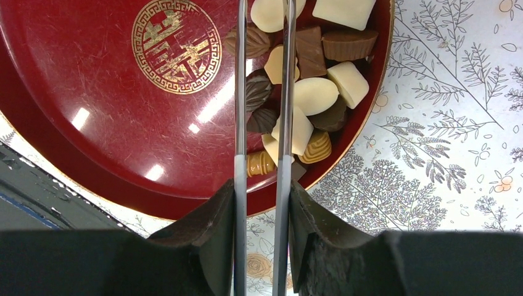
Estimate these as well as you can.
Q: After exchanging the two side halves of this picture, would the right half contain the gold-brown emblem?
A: yes
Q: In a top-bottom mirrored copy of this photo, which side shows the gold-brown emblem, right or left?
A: left
